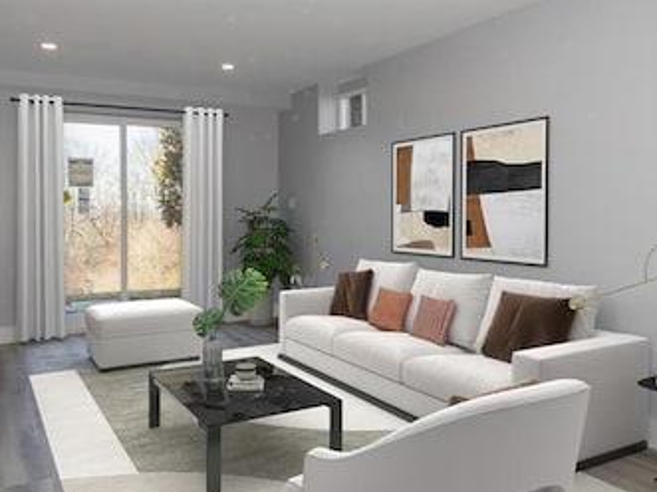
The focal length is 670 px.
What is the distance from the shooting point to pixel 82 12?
452 centimetres

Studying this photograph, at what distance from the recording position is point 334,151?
679 cm

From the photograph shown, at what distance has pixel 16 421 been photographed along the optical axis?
160 inches

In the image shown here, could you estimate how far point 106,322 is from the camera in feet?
17.1

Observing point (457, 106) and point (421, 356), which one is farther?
point (457, 106)

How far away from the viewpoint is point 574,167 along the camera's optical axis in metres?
4.17

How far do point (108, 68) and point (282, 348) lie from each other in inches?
124

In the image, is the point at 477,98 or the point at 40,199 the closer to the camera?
the point at 477,98

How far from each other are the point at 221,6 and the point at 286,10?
45 cm

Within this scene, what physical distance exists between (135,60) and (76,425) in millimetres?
3415

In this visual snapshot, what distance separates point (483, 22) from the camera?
4.78 m

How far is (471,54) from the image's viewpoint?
4.92 meters

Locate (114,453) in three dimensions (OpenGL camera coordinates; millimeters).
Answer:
(-1134, -1090, -3557)

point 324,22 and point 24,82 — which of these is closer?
point 324,22

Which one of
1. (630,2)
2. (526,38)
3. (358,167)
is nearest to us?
(630,2)

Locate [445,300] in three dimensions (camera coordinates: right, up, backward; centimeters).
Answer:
(79, -36, -453)

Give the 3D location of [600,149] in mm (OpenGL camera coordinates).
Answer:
(1629, 583, -3998)

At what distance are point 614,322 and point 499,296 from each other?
671mm

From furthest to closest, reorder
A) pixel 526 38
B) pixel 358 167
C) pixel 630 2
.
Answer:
1. pixel 358 167
2. pixel 526 38
3. pixel 630 2

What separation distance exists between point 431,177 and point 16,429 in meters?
3.42

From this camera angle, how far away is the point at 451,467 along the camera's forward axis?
169 centimetres

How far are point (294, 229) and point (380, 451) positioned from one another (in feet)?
19.4

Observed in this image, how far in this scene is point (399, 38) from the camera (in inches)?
206
